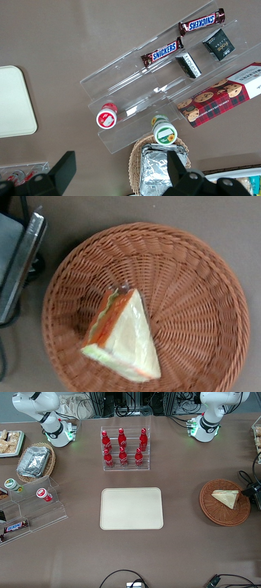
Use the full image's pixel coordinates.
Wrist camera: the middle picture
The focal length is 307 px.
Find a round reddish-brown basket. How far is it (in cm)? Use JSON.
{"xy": [199, 374], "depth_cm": 48.5}
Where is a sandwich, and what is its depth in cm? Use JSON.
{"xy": [123, 337], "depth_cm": 38.5}
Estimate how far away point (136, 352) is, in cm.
40.7
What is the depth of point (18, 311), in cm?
48.0
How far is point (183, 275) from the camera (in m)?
0.443
